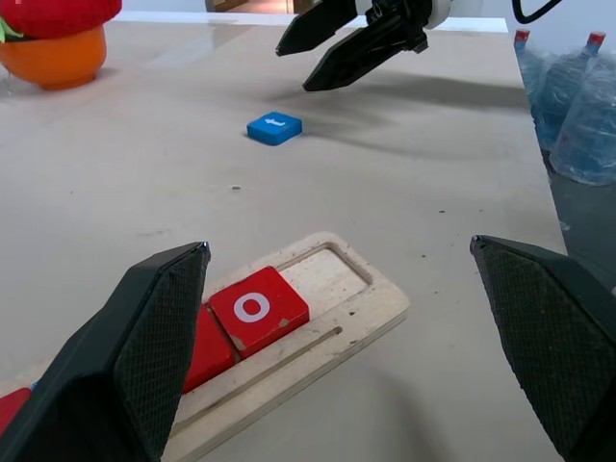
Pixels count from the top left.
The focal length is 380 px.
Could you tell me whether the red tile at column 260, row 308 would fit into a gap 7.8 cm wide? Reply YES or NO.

YES.

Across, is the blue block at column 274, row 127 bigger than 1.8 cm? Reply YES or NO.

YES.

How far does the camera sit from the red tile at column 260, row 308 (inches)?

Around 6 in.

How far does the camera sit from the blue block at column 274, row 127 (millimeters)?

Around 278 mm.

